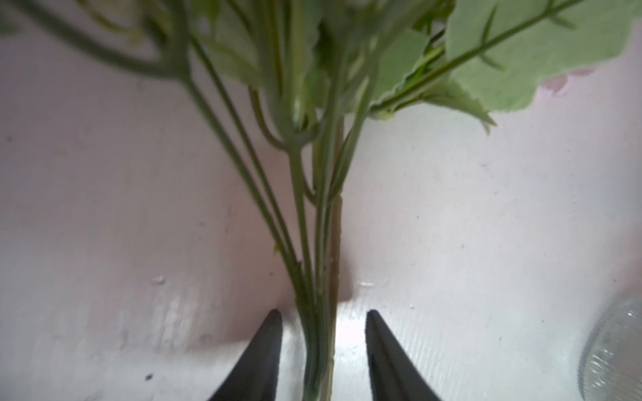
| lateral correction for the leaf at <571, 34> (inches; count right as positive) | 2.7 |
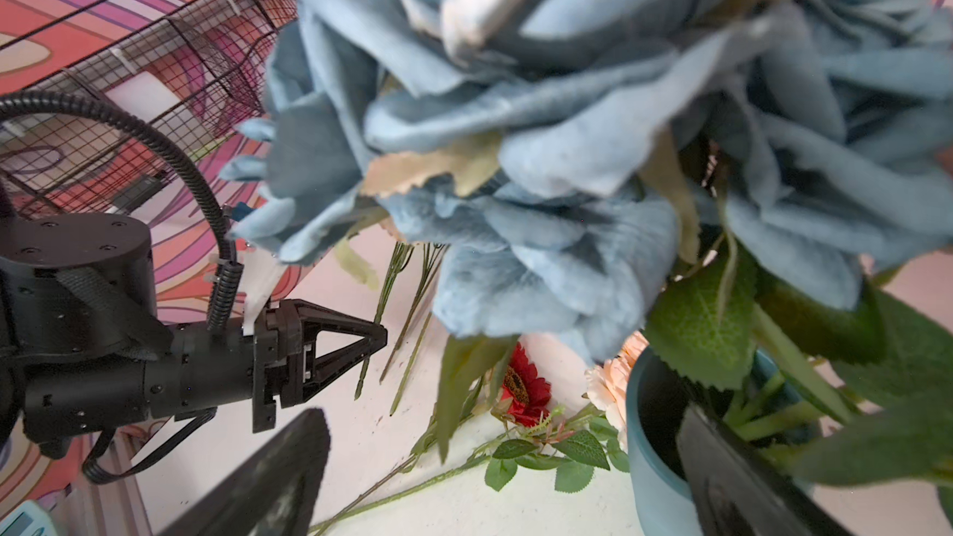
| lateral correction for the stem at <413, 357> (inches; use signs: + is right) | -4.3 |
